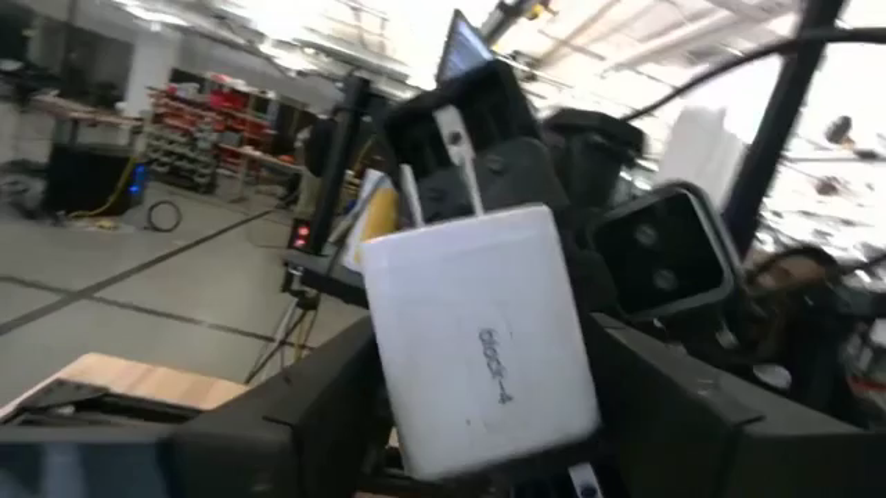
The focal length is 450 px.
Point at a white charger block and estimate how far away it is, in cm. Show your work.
Pixel: (472, 306)
Edges: (451, 222), (508, 460)
Apparent size = √((508 - 451)² + (460 - 222)²) = 245 px
Real size ≈ 4.8 cm
Distance from the camera = focal length × real size / apparent size = 450 × 4.8 / 245 = 8.8 cm
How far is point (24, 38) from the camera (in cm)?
301.9
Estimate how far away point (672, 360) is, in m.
0.08
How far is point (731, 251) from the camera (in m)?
0.17
